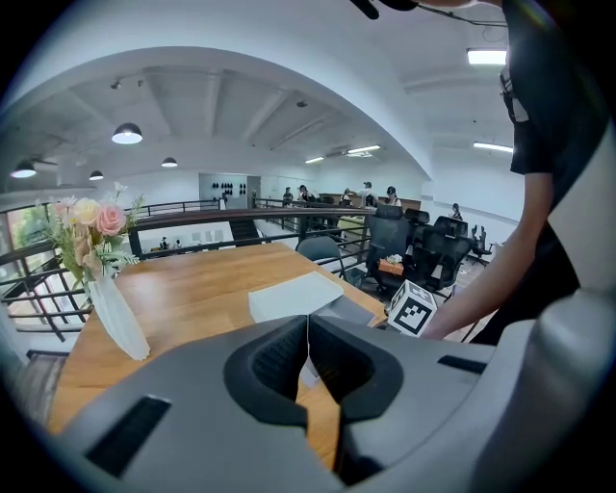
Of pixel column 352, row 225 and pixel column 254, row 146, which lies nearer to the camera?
Pixel column 352, row 225

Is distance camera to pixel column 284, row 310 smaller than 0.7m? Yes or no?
Yes

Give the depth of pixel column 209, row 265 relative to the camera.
Approximately 0.65m

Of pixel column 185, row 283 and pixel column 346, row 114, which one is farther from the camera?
Pixel column 346, row 114

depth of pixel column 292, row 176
Approximately 6.63m

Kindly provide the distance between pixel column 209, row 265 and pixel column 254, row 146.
Approximately 7.29m

